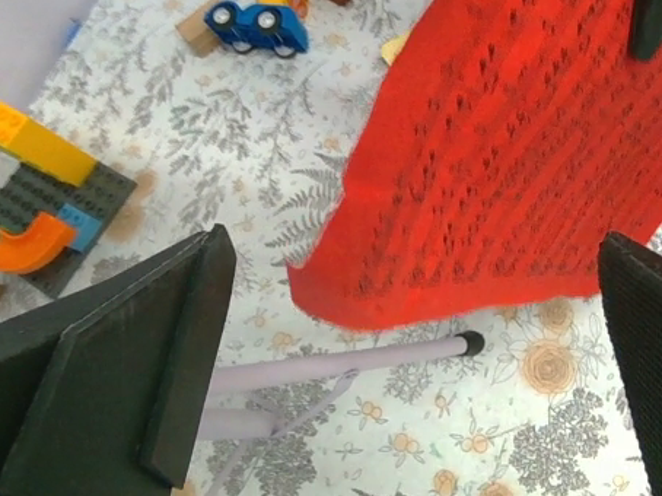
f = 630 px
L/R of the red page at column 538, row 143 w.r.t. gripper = right
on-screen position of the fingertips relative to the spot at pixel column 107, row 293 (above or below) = above
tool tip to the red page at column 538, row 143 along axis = 86 millimetres
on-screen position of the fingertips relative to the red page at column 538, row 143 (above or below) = below
